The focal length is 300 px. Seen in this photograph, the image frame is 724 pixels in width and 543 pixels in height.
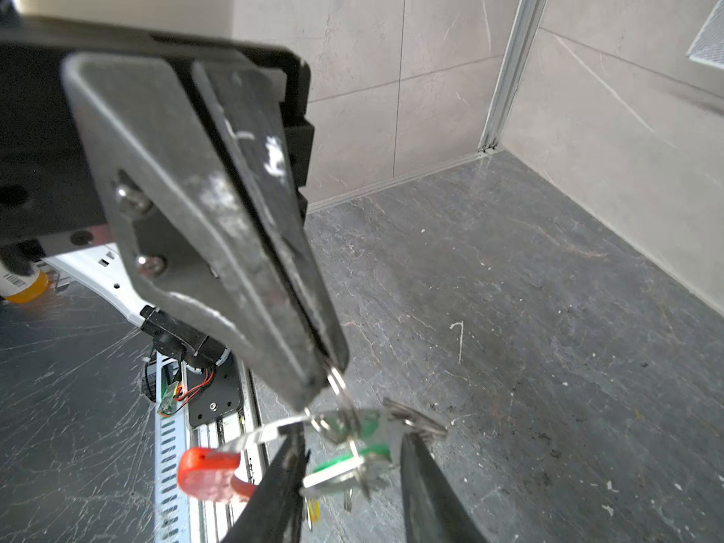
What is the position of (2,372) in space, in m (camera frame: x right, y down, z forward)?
(-0.562, 0.147, 0.456)

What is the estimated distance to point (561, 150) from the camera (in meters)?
0.68

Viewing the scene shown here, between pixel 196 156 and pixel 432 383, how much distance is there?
1.422ft

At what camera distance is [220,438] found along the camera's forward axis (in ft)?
1.32

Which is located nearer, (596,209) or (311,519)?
(311,519)

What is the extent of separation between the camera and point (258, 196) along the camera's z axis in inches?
2.68

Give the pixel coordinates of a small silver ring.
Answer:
(337, 383)

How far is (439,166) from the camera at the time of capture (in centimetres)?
75.5

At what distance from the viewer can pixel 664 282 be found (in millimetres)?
532

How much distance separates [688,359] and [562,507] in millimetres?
293

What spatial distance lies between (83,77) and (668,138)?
0.73m

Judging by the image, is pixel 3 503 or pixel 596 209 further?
pixel 596 209

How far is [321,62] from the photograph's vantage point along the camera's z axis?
1.825 ft

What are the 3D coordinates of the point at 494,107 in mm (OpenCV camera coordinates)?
(331, -388, 778)

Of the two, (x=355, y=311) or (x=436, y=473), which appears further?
(x=355, y=311)

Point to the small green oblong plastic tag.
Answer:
[354,463]

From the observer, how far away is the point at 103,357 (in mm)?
469

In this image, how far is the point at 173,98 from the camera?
6.6cm
